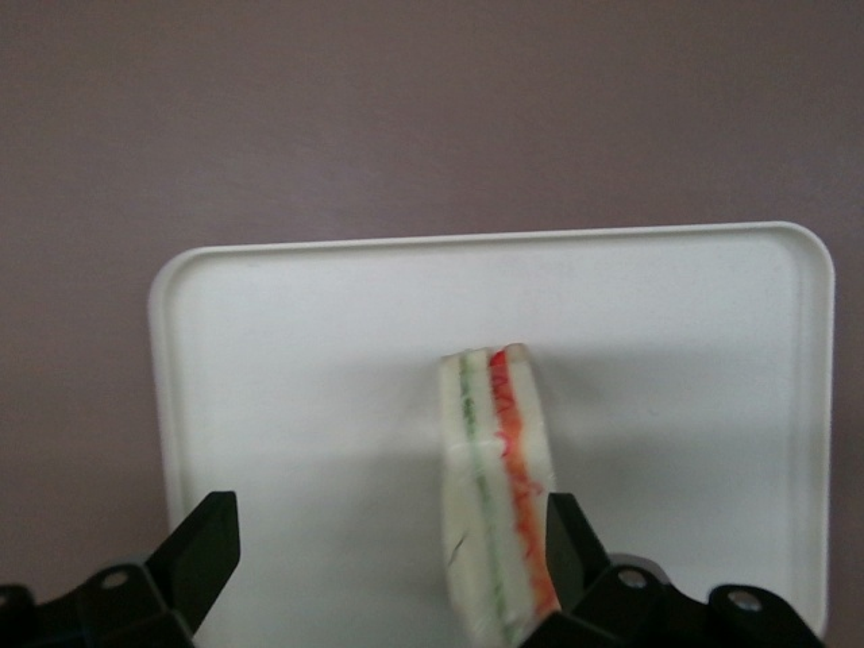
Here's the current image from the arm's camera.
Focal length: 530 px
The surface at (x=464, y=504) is 0.070m above the table.
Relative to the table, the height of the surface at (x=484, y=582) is 0.086m.
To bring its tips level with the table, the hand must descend 0.138m.
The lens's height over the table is 0.297m.
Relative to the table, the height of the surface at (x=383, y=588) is 0.000m.
